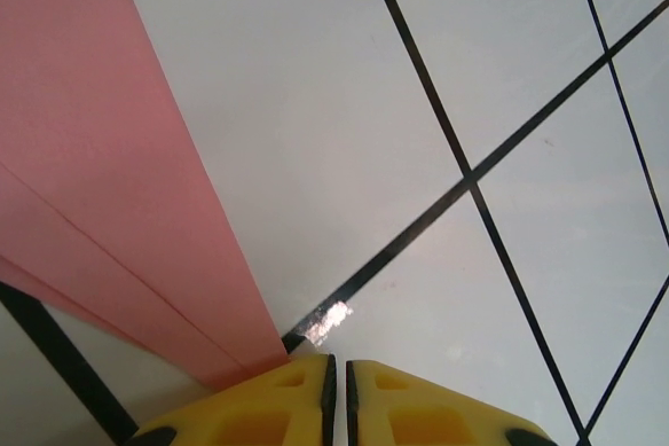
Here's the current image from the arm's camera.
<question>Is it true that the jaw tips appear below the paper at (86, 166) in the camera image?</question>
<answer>Yes.</answer>
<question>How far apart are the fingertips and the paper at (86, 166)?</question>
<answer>About 2.5 inches straight-line.</answer>
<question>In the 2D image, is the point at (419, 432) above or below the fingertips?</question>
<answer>The point at (419, 432) appears below the fingertips in the 2D image.</answer>
